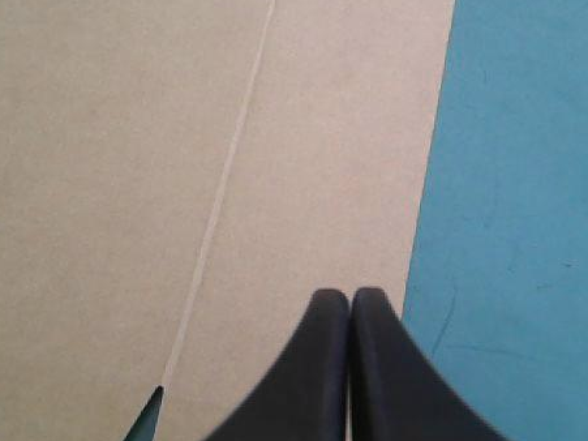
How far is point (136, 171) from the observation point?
327mm

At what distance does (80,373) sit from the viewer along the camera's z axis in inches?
12.01

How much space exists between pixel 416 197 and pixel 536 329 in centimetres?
8.5

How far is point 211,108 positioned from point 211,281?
0.09 metres

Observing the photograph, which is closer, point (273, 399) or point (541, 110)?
point (273, 399)

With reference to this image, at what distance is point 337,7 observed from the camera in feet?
1.14

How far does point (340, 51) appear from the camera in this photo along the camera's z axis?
0.34 metres

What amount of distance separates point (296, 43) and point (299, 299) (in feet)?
0.45

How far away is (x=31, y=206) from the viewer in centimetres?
32.3

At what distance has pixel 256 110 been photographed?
33.5cm

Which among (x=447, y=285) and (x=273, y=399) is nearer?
(x=273, y=399)

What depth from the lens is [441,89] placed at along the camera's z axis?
1.105 ft

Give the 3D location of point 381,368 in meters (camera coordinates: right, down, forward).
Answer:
(0.012, 0.020, 0.090)

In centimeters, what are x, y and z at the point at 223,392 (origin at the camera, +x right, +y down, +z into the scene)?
(-3.1, 7.7, 30.3)

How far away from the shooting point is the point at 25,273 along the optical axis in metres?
0.32

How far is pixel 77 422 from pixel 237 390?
0.230 feet

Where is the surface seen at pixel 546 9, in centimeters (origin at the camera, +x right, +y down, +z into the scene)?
(14.2, -11.8, 34.7)

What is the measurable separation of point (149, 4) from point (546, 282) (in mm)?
253

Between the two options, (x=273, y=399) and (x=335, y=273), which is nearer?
(x=273, y=399)

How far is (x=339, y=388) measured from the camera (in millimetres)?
91
